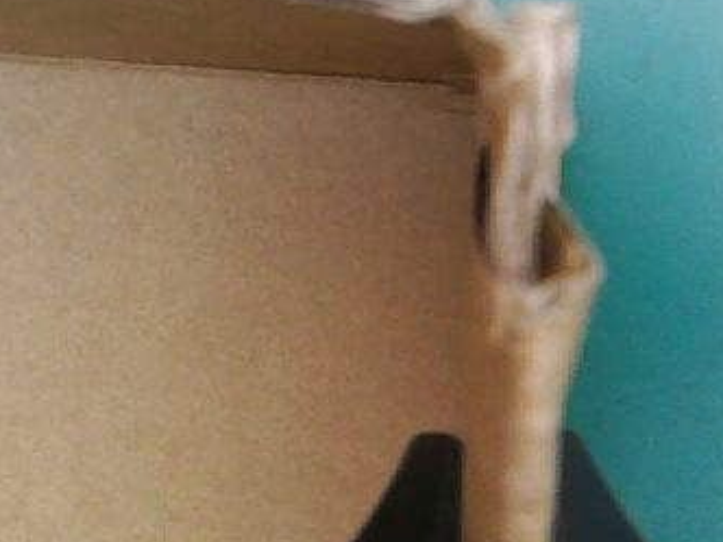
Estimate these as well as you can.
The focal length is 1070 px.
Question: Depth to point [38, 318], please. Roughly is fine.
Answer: Estimated at 0.17 m.

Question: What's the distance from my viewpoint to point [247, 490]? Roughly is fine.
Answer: Maybe 0.17 m.

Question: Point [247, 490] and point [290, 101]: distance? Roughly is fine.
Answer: Around 0.06 m.

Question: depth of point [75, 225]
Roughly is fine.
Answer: Maybe 0.17 m.

